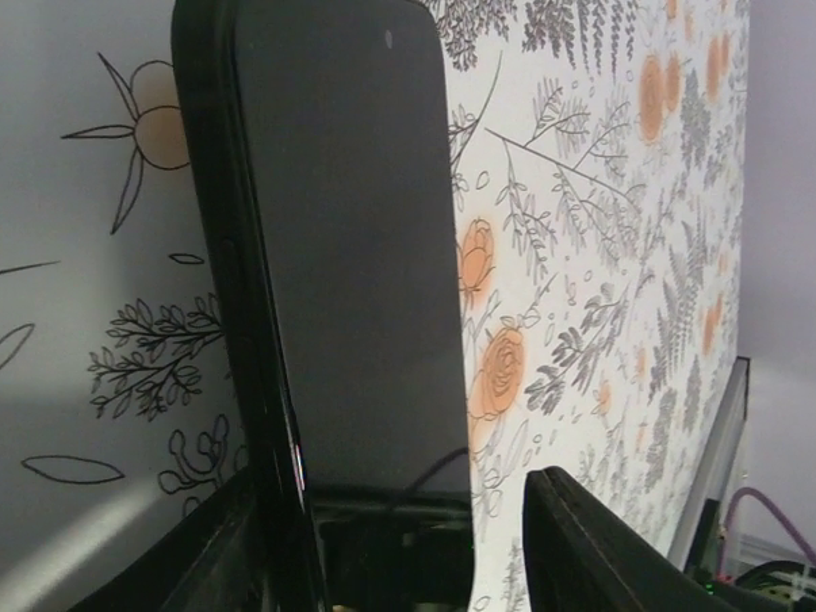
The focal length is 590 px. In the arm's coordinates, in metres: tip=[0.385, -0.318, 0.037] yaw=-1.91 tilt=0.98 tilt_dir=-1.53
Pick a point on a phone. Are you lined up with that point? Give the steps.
Phone: at (306, 49)
Spot straight below the gripper: (386, 490)
Gap right in the image: about -0.018 m
Gap up in the image: about 0.067 m
Image right, in the arm's axes = (cos(yaw), sin(yaw)) = (cos(-1.91), sin(-1.91)) = (-0.333, -0.943)
Image up, in the arm's axes = (-sin(yaw), cos(yaw)) = (0.943, -0.333)
Move = gap right * image right + gap up * image up = -0.018 * (-0.333, -0.943) + 0.067 * (0.943, -0.333) = (0.069, -0.005) m
Goal = tip + move = (0.385, -0.318) + (0.069, -0.005) = (0.454, -0.323) m
Distance to move = sqrt(0.069^2 + (-0.005)^2) = 0.069 m
Lined up (within 0.02 m)? 0.069 >= 0.02, so no
